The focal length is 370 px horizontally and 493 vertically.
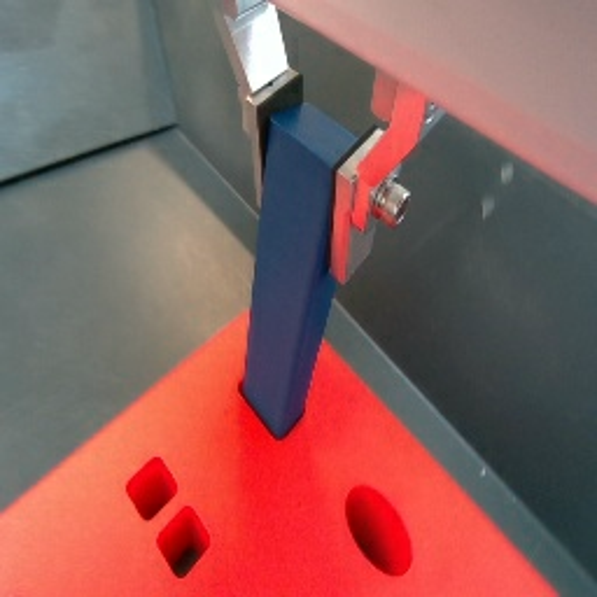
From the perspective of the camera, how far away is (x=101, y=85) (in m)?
0.37

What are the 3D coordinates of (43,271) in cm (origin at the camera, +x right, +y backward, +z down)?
(-19.5, -28.3, -1.6)

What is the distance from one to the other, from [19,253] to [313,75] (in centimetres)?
26.1

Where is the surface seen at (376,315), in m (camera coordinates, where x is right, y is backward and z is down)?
(0.071, -0.304, 0.011)

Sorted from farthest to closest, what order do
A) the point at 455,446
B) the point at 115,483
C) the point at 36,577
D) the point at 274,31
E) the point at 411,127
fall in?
the point at 455,446
the point at 115,483
the point at 36,577
the point at 274,31
the point at 411,127

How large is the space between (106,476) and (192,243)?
190mm

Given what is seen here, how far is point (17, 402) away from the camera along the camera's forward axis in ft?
0.75

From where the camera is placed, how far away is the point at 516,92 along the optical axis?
61 millimetres

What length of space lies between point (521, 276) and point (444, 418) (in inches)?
3.86

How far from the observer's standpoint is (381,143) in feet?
0.34

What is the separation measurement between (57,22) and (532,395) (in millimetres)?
478

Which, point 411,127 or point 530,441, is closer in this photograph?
point 411,127

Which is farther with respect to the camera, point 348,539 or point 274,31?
point 348,539

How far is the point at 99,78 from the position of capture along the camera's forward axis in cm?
37.2

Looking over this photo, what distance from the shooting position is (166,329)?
277 mm

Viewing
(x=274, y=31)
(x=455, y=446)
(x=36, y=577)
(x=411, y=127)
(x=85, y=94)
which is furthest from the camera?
(x=85, y=94)

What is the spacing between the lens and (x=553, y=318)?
22.7 cm

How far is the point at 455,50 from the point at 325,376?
0.17m

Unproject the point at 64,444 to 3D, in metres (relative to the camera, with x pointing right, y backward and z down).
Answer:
(-0.139, -0.220, 0.067)

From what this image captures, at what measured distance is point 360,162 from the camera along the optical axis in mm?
114

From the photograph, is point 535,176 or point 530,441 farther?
point 530,441

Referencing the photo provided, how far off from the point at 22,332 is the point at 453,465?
0.32 metres

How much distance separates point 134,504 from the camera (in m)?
0.17
